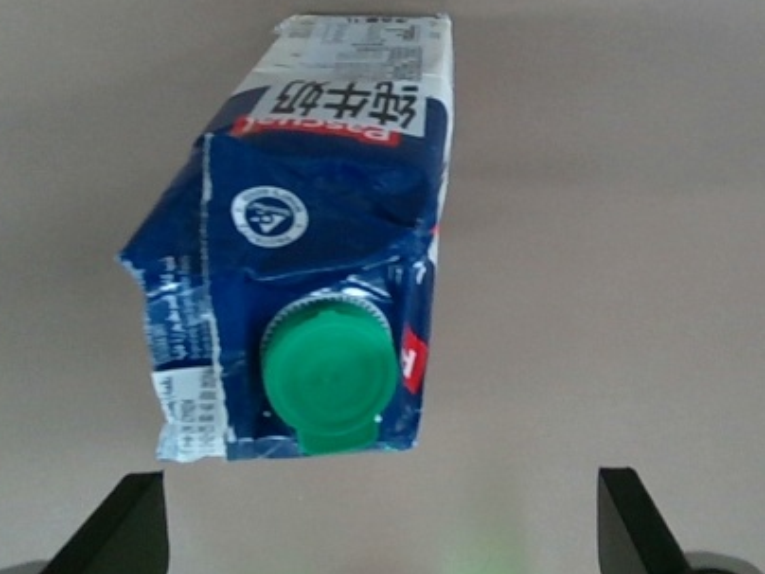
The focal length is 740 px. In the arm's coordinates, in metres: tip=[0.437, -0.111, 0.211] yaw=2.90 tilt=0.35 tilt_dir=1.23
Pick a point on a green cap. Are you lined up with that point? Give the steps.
Green cap: at (332, 372)
Spot straight below the gripper: (389, 411)
Offset right in the image ~ -0.012 m
Offset up in the image ~ 0.020 m
Image right, in the arm's axes = (cos(yaw), sin(yaw)) = (cos(2.90), sin(2.90)) = (-0.971, 0.239)
Image up, in the arm's axes = (-sin(yaw), cos(yaw)) = (-0.239, -0.971)
Move = offset right * image right + offset up * image up = -0.012 * (-0.971, 0.239) + 0.020 * (-0.239, -0.971) = (0.007, -0.022) m
New position = tip + move = (0.437, -0.111) + (0.007, -0.022) = (0.444, -0.133) m
Length of the move = sqrt(0.007**2 + (-0.022)**2) = 0.023 m
Lined up (within 0.02 m)? 0.023 >= 0.02, so no
